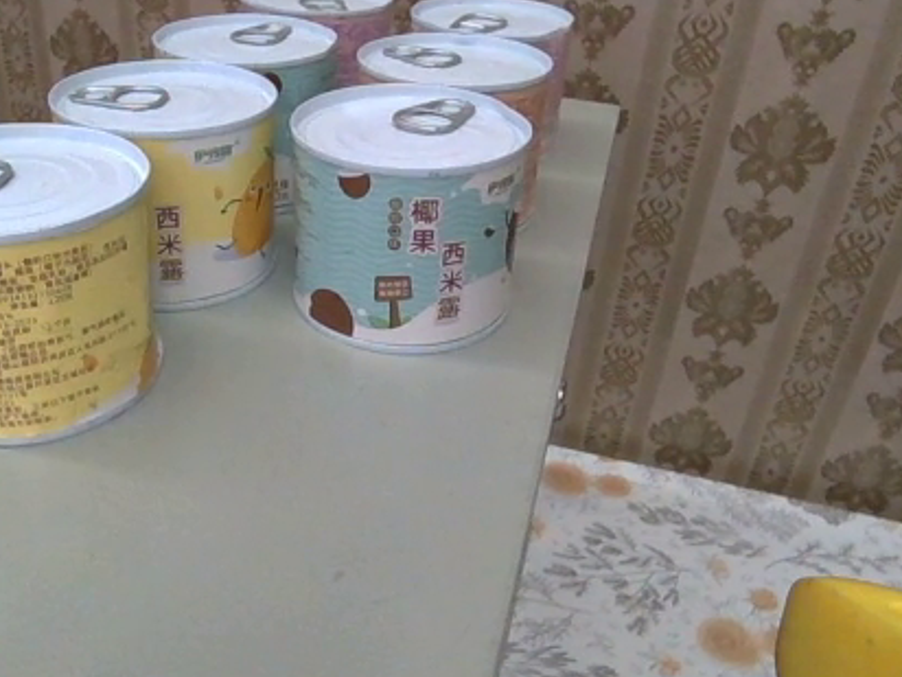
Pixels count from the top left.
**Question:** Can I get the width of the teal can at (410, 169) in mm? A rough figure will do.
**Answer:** About 67mm

